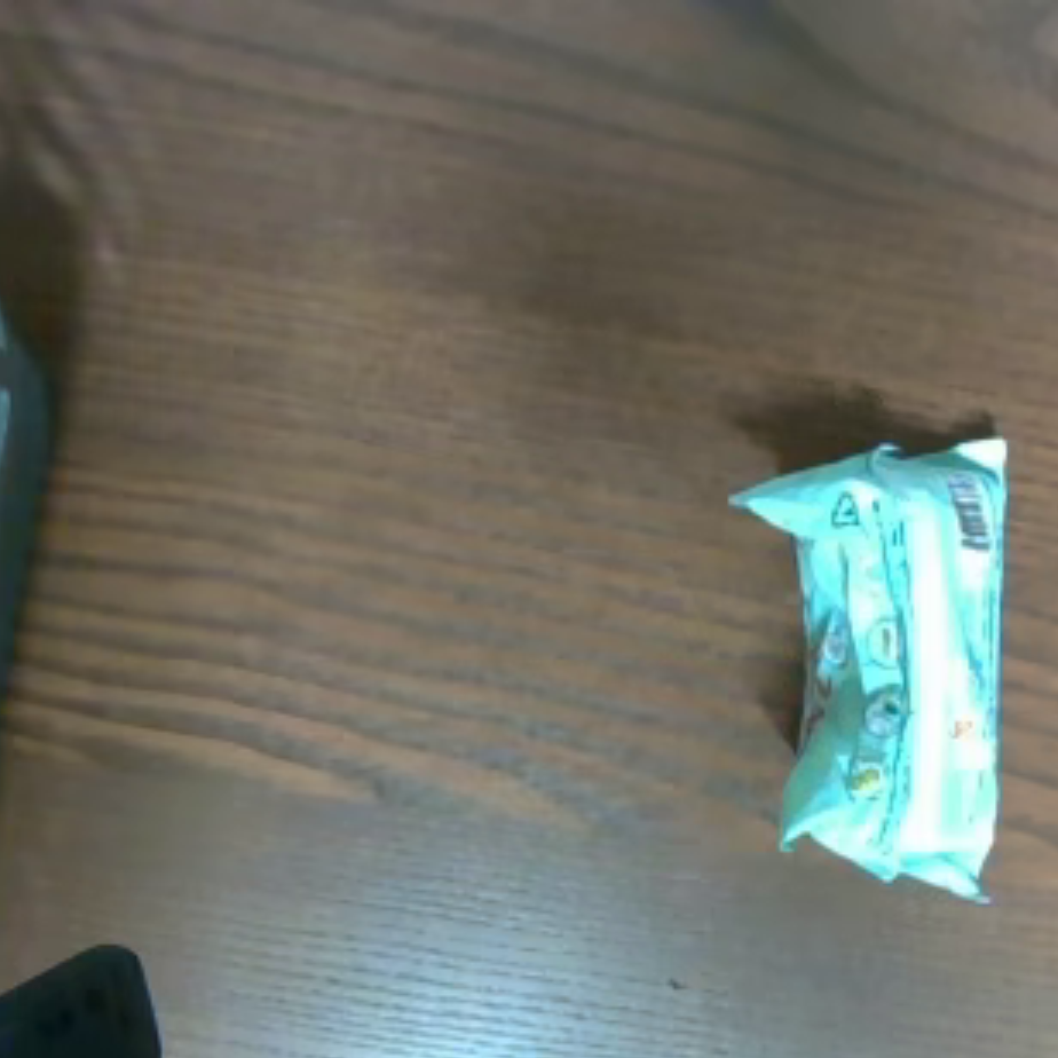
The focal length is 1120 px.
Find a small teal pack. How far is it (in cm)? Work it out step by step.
Pixel: (891, 516)
Edges: (869, 455), (869, 867)
Apparent span = 867 - 455 = 412 px
Physical span ~ 10.6 cm
Distance = focal length * physical span / apparent span = 1120 * 10.6 / 412 = 28.8 cm
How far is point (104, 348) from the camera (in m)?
0.314
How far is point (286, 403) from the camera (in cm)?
31.6
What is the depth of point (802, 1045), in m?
0.314
